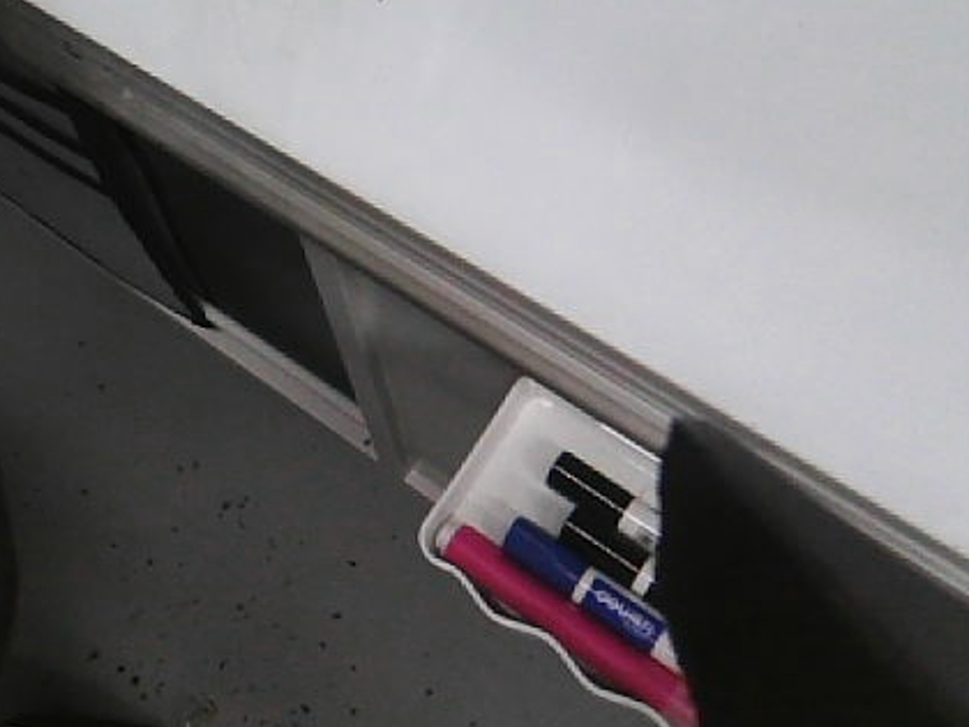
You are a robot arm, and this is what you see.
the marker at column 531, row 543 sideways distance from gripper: 8.0 cm to the right
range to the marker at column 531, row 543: 42.5 cm
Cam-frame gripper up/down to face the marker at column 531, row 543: down
